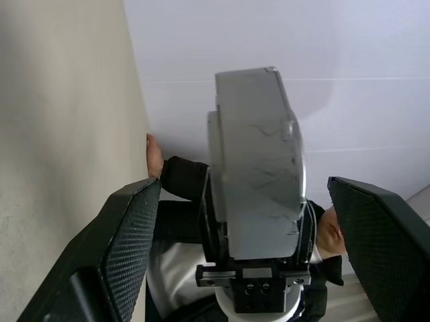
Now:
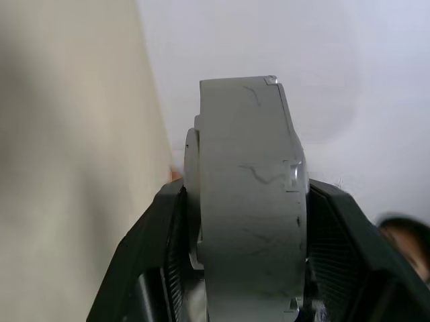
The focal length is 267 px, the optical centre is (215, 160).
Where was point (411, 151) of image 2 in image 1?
[386, 123]
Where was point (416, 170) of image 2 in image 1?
[388, 141]
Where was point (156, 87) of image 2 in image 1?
[133, 32]
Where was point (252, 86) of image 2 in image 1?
moved
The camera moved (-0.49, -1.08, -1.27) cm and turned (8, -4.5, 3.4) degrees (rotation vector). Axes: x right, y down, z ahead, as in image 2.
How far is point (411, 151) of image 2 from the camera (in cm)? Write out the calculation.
Same point in image 1: (386, 123)
Lens distortion: small
With the camera's turn undone = (386, 123) rotated by (-8, 4.5, -3.4) degrees = (413, 148)
Disparity in y = 148 - 151 = -3 px, too small to triangulate
Depth ≈ 83.0 cm
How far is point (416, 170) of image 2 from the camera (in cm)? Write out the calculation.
Same point in image 1: (388, 141)
Lens distortion: small
With the camera's turn undone = (388, 141) rotated by (-8, 4.5, -3.4) degrees = (418, 167)
Disparity in y = 167 - 170 = -3 px, too small to triangulate
Depth ≈ 86.0 cm
